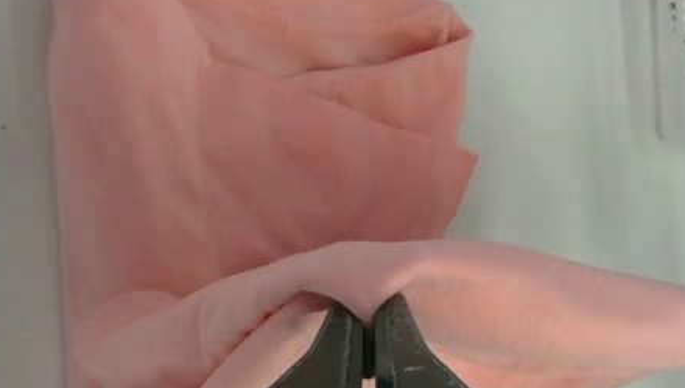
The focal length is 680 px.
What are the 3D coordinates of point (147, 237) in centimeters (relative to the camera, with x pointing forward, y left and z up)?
(28.3, 8.0, -1.8)

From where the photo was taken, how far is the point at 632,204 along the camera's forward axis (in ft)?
1.772

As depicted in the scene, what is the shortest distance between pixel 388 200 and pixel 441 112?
62mm

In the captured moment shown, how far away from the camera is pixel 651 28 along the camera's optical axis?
1.810 ft

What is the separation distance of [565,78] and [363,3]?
191 mm

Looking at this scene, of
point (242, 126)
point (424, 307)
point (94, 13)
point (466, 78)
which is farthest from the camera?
point (466, 78)

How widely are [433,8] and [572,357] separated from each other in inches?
9.39

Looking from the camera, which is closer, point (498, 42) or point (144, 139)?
point (144, 139)

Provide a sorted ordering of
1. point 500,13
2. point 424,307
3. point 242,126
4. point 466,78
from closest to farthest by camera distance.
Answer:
1. point 424,307
2. point 242,126
3. point 466,78
4. point 500,13

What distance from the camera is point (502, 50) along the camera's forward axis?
1.435 ft

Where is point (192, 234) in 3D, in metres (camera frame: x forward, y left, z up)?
(0.297, 0.065, -0.018)

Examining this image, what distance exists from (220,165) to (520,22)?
24.5cm

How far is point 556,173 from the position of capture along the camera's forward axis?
1.560 ft

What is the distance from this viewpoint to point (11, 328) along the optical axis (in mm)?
266

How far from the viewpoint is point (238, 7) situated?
1.027 feet

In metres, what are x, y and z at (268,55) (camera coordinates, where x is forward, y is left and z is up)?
(0.325, 0.034, 0.066)

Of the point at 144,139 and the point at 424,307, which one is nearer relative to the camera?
the point at 424,307

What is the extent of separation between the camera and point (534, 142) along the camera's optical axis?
46.0 cm

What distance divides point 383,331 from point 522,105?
366 mm

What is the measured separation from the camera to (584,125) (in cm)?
49.6

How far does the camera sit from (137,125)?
27.8cm

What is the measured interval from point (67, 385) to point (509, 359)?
186mm

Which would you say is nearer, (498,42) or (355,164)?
(355,164)
